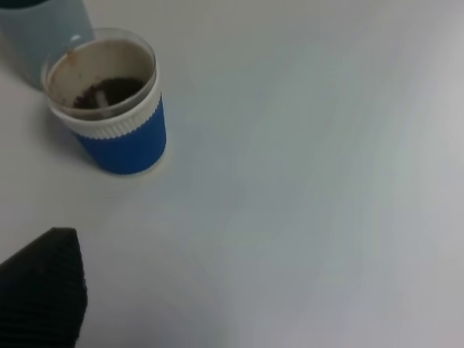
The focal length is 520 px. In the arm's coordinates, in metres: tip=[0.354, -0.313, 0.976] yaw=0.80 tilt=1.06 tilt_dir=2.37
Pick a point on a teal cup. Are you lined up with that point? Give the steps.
Teal cup: pixel (39, 9)
Spot straight below the gripper: below the picture
Error right in the picture: about -0.171 m
Error up in the picture: about 0.267 m
Picture right, in the arm's axes = (cos(yaw), sin(yaw)) = (cos(0.80), sin(0.80)) = (0.697, 0.717)
Picture up, in the arm's axes = (-sin(yaw), cos(yaw)) = (-0.717, 0.697)
Move = error right * picture right + error up * picture up = -0.171 * (0.697, 0.717) + 0.267 * (-0.717, 0.697) = (-0.311, 0.063) m
New position = tip + move = (0.354, -0.313) + (-0.311, 0.063) = (0.043, -0.250) m
Distance to move = sqrt((-0.311)^2 + 0.063^2) = 0.317 m
Lined up (within 0.02 m)? 0.317 >= 0.02, so no
